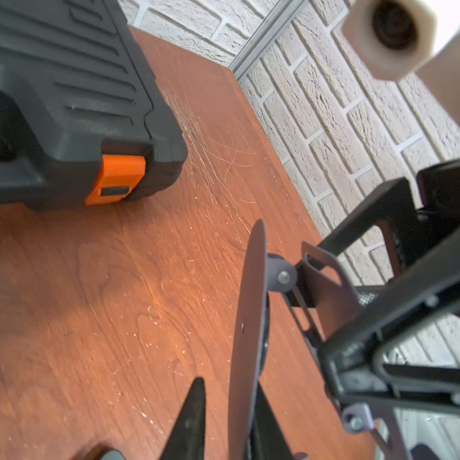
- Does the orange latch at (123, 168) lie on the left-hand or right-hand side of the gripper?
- Left.
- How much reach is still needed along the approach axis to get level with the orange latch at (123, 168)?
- 13.2 centimeters.
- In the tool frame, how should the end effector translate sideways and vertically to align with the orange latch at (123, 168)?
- 7.7 centimeters left, then 4.4 centimeters up.
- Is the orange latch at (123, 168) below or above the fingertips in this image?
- Above.
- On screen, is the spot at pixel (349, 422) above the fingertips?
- No.
